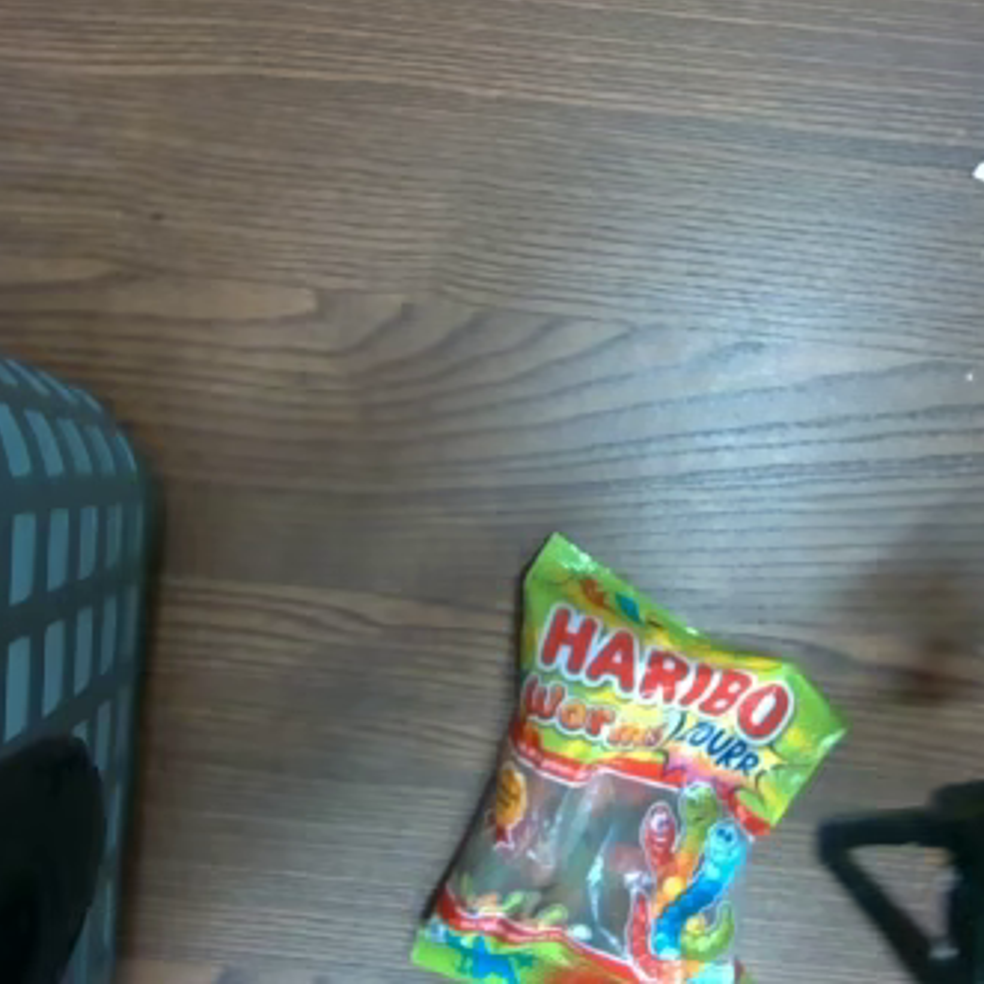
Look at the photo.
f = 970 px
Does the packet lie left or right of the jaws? right
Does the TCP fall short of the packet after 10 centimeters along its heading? yes
